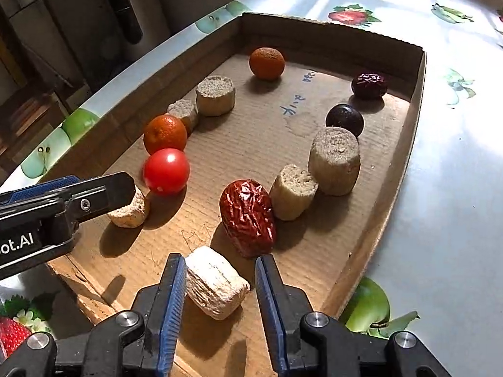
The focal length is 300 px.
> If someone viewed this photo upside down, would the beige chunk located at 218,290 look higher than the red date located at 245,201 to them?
yes
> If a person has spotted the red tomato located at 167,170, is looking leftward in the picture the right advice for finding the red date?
no
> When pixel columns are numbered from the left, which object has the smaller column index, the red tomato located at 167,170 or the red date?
the red tomato
